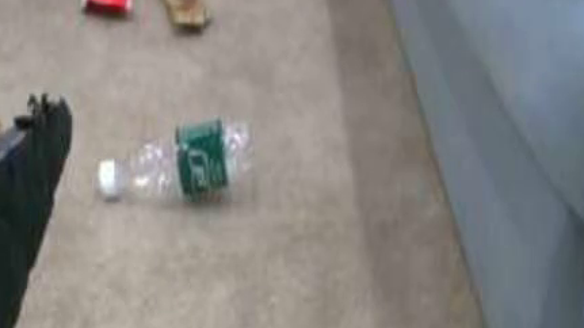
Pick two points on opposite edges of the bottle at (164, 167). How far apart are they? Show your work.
True span ≈ 17.7 cm
Edges: (97, 179), (250, 152)
Apparent span = sqrt((250 - 97)^2 + (179 - 152)^2) = 155 px
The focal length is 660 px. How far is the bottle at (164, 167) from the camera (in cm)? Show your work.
Distance = focal length * true span / apparent span = 660 * 17.7 / 155 = 75.4 cm
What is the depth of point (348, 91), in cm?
102.0
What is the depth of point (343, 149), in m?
0.89
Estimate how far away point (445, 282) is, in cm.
71.4
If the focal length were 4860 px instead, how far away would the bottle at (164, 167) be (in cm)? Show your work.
Distance = focal length * true span / apparent span = 4860 * 17.7 / 155 = 555.0 cm
